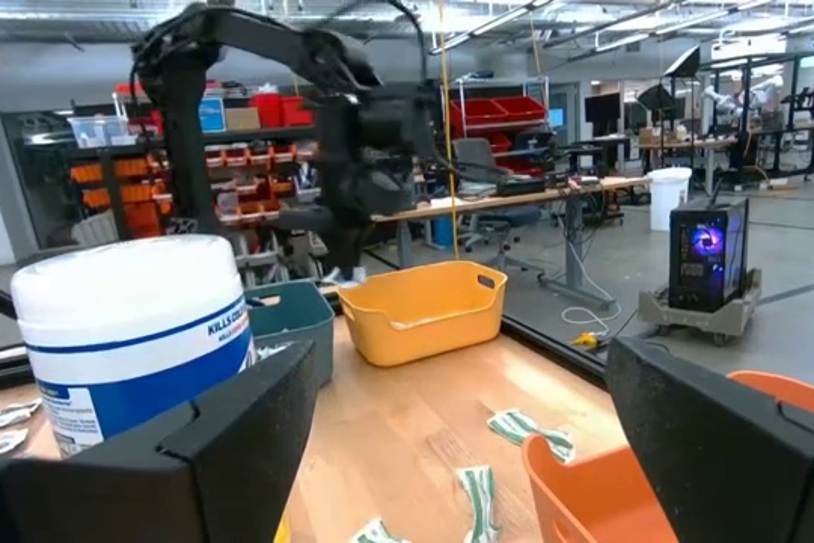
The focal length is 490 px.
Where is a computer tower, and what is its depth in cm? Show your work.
Pixel: (707, 231)
Edges: (707, 311), (709, 207)
Span in the image = sqrt((709 - 707)**2 + (311 - 207)**2) = 104 px
Real span ~ 50.8 cm
Depth = focal length * real span / span in the image = 490 * 50.8 / 104 = 239.3 cm
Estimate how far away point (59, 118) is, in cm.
449.6
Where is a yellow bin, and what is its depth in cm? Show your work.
Pixel: (406, 332)
Edges: (349, 329), (504, 290)
Span in the image = sqrt((504 - 349)**2 + (329 - 290)**2) = 160 px
Real span ~ 19.7 cm
Depth = focal length * real span / span in the image = 490 * 19.7 / 160 = 60.3 cm
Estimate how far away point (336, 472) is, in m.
0.400
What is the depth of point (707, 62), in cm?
490.8
